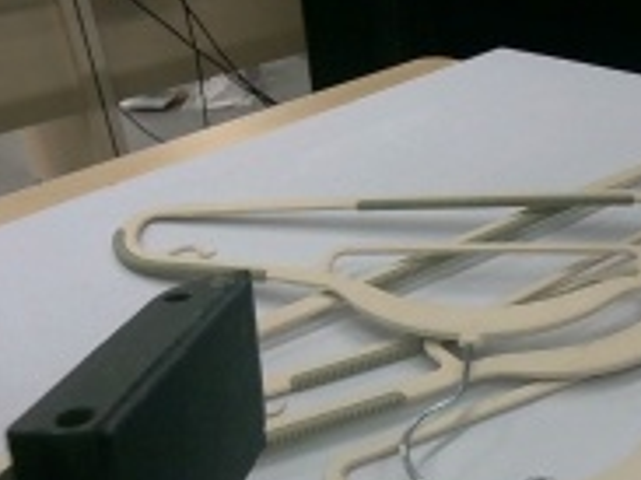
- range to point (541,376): 29.1 cm.
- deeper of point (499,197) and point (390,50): Point (390,50).
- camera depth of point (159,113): 174.0 cm.
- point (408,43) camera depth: 142.2 cm.
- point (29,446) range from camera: 6.9 cm.
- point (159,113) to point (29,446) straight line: 172.3 cm.
